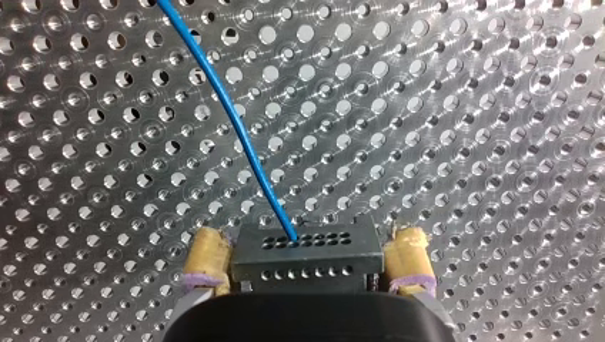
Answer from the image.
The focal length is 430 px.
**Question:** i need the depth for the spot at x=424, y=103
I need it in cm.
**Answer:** 25.8cm

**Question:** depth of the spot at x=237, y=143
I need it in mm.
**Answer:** 260mm

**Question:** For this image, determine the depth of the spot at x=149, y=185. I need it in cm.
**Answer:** 26.9cm

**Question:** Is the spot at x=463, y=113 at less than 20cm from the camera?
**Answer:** no

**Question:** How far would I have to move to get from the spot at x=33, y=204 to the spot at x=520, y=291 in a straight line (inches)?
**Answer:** 13.2in

